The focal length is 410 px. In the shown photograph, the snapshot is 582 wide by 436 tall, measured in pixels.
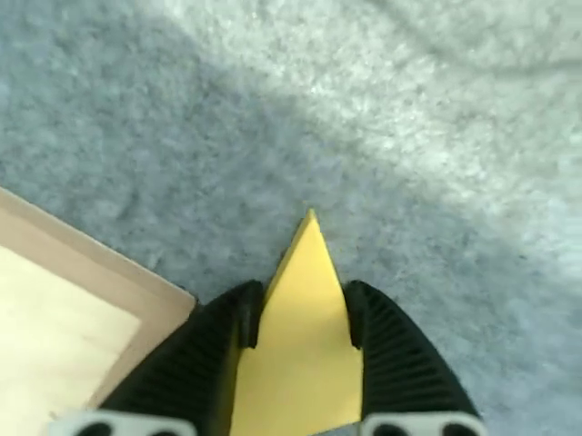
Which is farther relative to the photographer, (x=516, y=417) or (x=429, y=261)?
(x=516, y=417)

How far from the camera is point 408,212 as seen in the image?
11.0 cm

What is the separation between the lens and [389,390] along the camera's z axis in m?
0.084

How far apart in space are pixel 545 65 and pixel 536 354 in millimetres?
85

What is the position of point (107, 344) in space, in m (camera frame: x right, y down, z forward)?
(-0.059, 0.039, 0.126)

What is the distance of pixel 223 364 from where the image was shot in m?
0.090

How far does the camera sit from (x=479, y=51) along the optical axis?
9.5 centimetres

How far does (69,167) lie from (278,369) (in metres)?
0.079

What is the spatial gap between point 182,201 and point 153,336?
0.133ft

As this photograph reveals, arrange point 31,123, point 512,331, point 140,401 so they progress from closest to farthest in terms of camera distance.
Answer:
point 140,401 → point 31,123 → point 512,331

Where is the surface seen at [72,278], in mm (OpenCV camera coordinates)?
(-65, 17, 117)

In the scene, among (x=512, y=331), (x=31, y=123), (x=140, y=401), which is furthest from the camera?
(x=512, y=331)

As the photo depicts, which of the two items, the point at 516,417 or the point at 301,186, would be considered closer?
the point at 301,186

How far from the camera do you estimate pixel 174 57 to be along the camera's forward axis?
9.7 cm

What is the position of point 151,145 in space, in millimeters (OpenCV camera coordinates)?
(-38, -19, 105)

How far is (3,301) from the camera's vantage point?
12.1 cm

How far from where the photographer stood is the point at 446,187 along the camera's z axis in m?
0.108

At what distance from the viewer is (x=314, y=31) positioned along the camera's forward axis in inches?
3.71

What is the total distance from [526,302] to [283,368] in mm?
74

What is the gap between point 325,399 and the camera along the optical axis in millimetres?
122

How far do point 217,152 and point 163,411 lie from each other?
2.37 inches

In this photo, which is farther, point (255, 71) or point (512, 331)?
point (512, 331)
